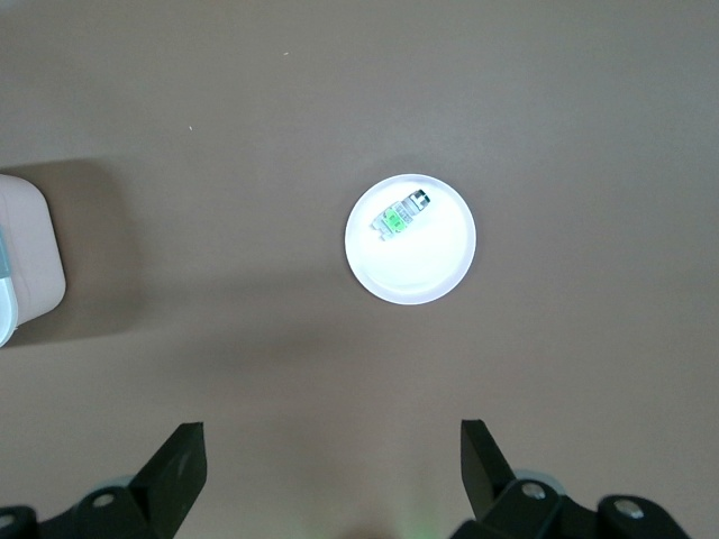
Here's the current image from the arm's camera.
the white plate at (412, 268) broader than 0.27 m no
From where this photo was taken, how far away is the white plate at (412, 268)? 0.631 m
